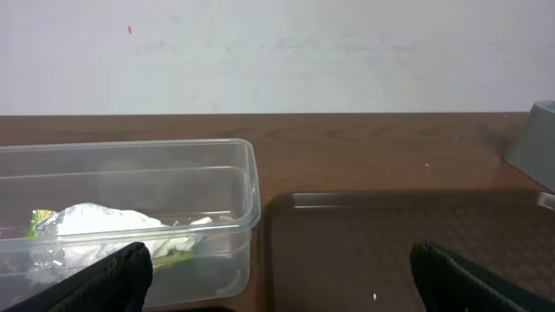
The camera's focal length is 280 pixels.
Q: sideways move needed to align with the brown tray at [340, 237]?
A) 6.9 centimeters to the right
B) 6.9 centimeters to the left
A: A
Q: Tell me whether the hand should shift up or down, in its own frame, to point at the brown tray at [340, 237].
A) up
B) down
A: B
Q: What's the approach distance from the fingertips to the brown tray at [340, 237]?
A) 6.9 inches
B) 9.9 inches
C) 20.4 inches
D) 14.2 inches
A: A
